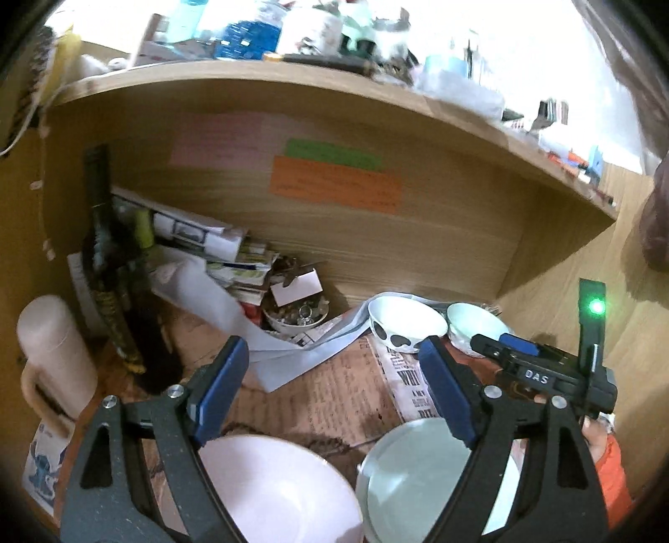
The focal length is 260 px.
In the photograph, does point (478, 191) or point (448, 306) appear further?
point (448, 306)

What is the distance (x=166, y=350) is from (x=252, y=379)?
0.372 ft

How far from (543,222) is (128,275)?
666 millimetres

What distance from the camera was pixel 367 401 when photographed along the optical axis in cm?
30.8

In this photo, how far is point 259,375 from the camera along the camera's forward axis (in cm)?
30.3

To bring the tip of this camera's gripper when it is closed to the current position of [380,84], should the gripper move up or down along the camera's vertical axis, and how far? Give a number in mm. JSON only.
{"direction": "up", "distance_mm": 160}

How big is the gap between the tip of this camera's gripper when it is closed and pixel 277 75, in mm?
168

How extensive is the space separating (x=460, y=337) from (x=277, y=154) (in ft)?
1.389

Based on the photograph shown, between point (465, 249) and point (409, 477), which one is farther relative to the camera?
point (465, 249)

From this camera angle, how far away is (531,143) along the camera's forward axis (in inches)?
6.61

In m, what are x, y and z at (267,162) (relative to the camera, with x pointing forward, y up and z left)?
(0.355, 0.162, 0.101)

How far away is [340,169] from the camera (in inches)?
14.68

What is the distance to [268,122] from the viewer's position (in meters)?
0.325

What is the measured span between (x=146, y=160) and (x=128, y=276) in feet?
0.847

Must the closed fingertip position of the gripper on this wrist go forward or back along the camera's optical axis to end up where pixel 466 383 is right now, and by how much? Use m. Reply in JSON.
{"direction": "back", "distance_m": 0.056}

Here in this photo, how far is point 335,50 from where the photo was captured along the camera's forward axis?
0.510 ft

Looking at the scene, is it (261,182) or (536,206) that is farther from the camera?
(536,206)

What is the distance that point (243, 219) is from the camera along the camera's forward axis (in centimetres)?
39.2

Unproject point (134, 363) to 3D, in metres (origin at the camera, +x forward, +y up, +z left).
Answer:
(0.207, -0.104, 0.223)

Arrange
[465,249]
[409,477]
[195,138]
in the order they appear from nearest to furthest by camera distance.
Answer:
[409,477] < [195,138] < [465,249]

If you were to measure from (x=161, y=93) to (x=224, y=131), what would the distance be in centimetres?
16.6

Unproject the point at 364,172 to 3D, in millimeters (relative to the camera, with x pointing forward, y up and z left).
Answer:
(378, 151, -47)

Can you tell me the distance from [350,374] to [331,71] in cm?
35.5

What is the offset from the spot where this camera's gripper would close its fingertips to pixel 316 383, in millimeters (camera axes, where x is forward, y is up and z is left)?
(191, -119, 24)

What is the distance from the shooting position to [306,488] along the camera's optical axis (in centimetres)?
16.7

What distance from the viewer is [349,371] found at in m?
0.353

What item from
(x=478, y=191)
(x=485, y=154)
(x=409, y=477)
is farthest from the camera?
(x=478, y=191)
